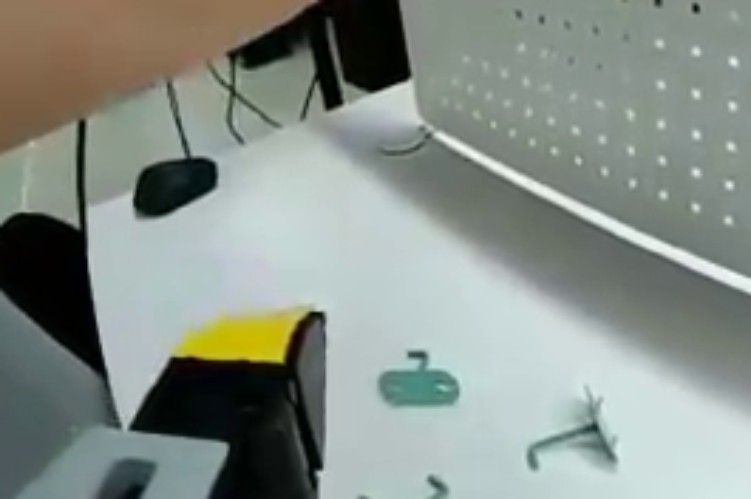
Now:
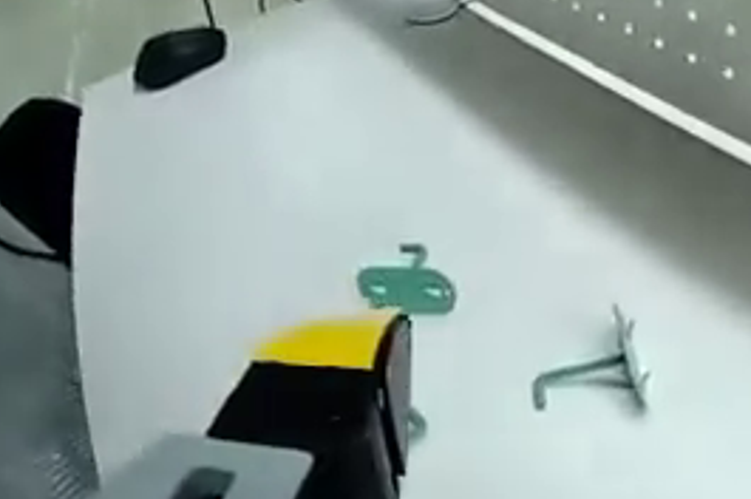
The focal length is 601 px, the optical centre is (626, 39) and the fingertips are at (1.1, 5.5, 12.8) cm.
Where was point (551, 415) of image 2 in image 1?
[543, 474]
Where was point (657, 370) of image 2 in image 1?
[623, 435]
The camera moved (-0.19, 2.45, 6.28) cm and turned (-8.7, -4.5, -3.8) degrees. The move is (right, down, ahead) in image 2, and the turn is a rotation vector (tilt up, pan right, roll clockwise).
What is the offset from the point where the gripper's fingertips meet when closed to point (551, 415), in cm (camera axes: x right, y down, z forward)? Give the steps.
Same point in image 1: (543, 474)
Lens distortion: too large to triangulate
Estimated depth ≈ 19.1 cm
Right of the camera ≈ -2.8 cm
Down from the camera ≈ 14.0 cm
From the fingertips = (right, down, depth) - fingertips = (-2.8, 14.0, 19.1) - (1.1, 5.5, 12.8) = (-3.9, 8.5, 6.3) cm
Would closing now pinch that exact spot? no
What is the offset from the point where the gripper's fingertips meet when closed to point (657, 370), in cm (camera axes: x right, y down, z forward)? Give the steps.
Same point in image 1: (623, 435)
Lens distortion: too large to triangulate
Estimated depth ≈ 21.0 cm
Right of the camera ≈ 1.2 cm
Down from the camera ≈ 13.0 cm
From the fingertips = (right, down, depth) - fingertips = (1.2, 13.0, 21.0) - (1.1, 5.5, 12.8) = (0.1, 7.5, 8.2) cm
Would closing now pinch that exact spot? no
